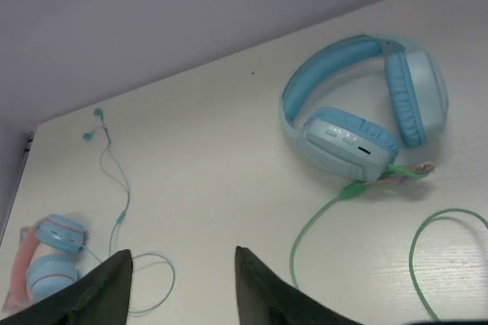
Input: If the items were listed from top to bottom as they appear in the image, would the headphones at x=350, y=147 come after the earcup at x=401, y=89?
Output: yes
Input: Which side of the photo, bottom or top, should a crop start from so that the headphones disappears before the earcup?
Output: bottom
Input: Suppose a camera move to centre the headphones is too large. Which side of centre will the headphones end up on, right or left?
Output: left
Input: In photo terms, if a rope tied to the headphones is pulled leftwards, does the headphones move away from the centre or toward the centre?
Output: toward the centre
